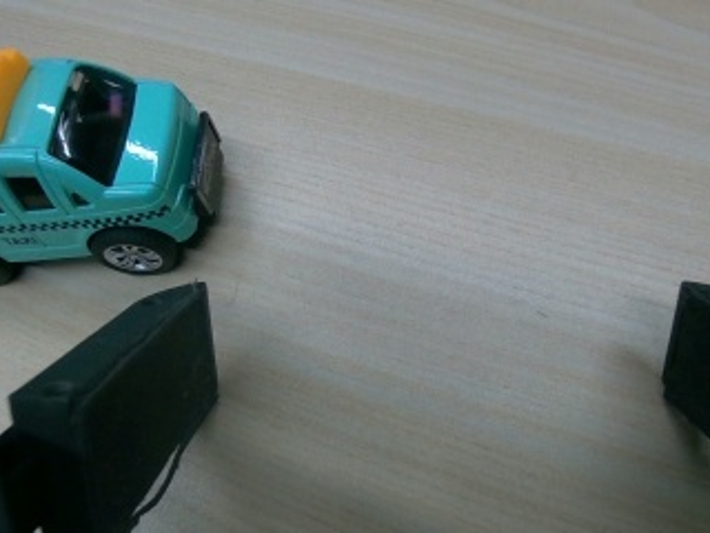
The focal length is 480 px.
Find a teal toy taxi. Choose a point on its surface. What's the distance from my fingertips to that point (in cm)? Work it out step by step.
Where the fingertips would meet: pixel (432, 294), depth: about 11.2 cm
Teal toy taxi: pixel (72, 152), depth: about 8.7 cm
Forward = object depth - fingertip depth = 8.7 - 11.2 = -2.5 cm
Right of the fingertips: about -6.7 cm
Down from the fingertips: about -2.7 cm
Distance = sqrt(forward^2 + right^2 + down^2) = sqrt((-2.5)^2 + (-6.7)^2 + (-2.7)^2) = 7.6 cm
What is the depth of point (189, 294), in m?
0.075
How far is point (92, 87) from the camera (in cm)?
9.4
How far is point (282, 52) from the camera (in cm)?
14.5
